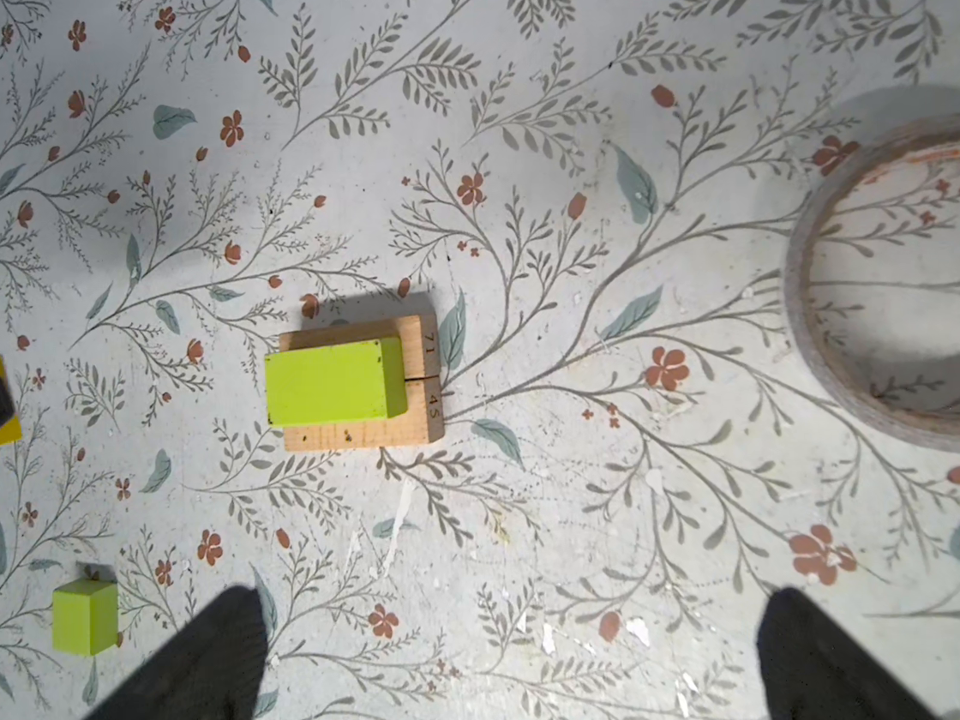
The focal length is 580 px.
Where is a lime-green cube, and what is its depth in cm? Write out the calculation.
Position in the image: (88, 600)
Edge pixels: (52, 617), (117, 617)
Apparent span = 117 - 52 = 65 px
Real span: about 3.4 cm
Distance = focal length * real span / apparent span = 580 * 3.4 / 65 = 30.3 cm
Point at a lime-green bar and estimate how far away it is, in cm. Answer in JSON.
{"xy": [333, 382], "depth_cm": 23.4}
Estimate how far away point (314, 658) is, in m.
0.268
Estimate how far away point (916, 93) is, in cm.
19.0
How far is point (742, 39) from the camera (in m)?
0.211
